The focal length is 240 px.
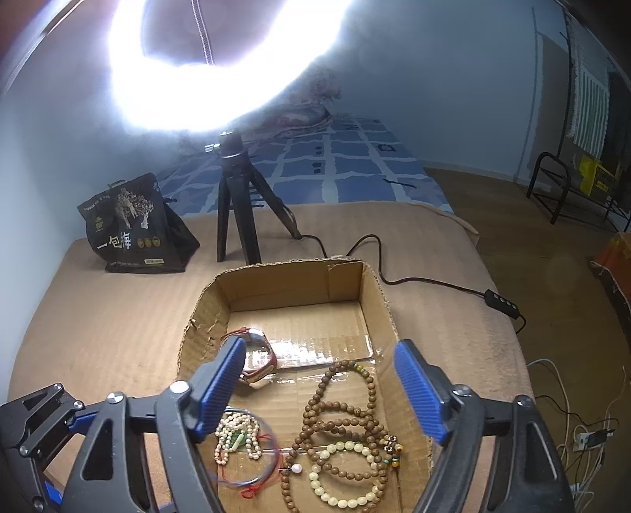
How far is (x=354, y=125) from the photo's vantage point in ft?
3.296

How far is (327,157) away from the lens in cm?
66.9

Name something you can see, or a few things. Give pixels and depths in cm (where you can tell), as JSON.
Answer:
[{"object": "glaring ring light", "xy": [221, 72]}, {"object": "black tripod", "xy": [236, 208], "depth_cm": 24.9}, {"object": "black printed pouch", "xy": [136, 226], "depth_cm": 30.5}]

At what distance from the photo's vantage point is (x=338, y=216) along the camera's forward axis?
412mm

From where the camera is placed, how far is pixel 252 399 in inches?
8.03

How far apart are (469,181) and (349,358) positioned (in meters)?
1.564

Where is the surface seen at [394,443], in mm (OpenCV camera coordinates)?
(60, 132, 148)

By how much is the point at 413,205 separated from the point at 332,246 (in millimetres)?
205

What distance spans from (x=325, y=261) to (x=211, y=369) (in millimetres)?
175

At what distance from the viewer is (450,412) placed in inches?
2.51

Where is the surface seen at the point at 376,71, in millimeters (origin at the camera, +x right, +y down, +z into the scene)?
(332, -1145, 987)

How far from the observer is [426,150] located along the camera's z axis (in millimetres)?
1327

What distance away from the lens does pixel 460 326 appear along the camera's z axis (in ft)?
0.810

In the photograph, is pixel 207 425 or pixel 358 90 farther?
pixel 358 90

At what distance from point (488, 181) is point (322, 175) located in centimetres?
141.8

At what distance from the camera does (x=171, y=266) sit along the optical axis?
0.335 meters

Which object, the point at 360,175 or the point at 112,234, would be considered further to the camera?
the point at 360,175

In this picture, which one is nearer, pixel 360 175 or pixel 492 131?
pixel 360 175
